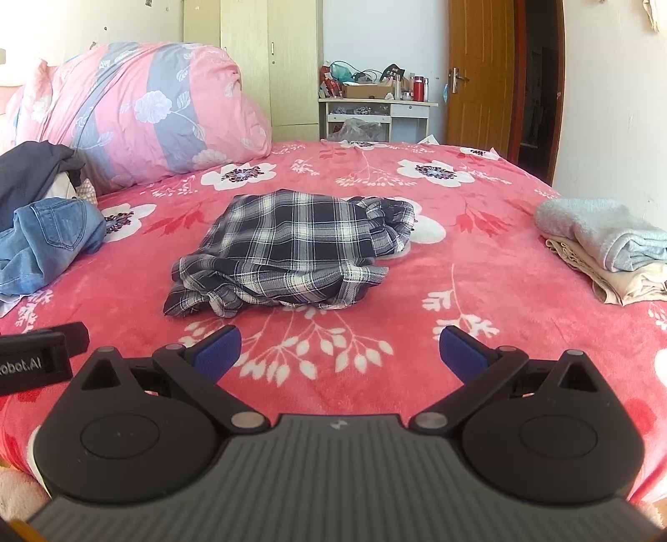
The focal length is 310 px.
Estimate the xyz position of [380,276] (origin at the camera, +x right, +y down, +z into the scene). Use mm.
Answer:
(42, 18, 310)

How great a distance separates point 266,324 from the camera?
1.041 feet

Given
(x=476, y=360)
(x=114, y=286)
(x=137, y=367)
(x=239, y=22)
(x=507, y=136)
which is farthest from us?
(x=507, y=136)

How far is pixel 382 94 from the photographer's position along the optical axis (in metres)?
2.01

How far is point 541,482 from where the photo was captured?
0.110 feet

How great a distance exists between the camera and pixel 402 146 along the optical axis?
120.6 centimetres

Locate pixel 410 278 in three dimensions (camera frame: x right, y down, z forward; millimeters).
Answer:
(92, 25, 393)

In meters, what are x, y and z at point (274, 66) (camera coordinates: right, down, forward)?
(-0.463, -1.368, 1.878)

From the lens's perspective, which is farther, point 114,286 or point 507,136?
point 507,136

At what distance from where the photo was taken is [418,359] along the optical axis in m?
0.27

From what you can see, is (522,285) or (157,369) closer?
(157,369)

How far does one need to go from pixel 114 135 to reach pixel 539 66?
311.6 cm

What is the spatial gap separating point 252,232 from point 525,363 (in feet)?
1.29

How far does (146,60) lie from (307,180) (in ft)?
2.30

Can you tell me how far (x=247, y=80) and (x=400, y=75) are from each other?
1.17 meters

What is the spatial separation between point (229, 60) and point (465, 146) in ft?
6.21

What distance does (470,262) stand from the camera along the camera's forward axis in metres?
0.43

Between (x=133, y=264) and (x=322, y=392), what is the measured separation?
38.5 cm

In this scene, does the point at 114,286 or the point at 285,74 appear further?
the point at 285,74

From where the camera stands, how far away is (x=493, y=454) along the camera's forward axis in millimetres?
43

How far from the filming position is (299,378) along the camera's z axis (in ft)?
0.83

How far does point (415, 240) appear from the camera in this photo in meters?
0.49

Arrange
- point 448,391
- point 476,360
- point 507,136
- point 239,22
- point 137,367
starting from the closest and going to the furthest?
1. point 137,367
2. point 476,360
3. point 448,391
4. point 239,22
5. point 507,136
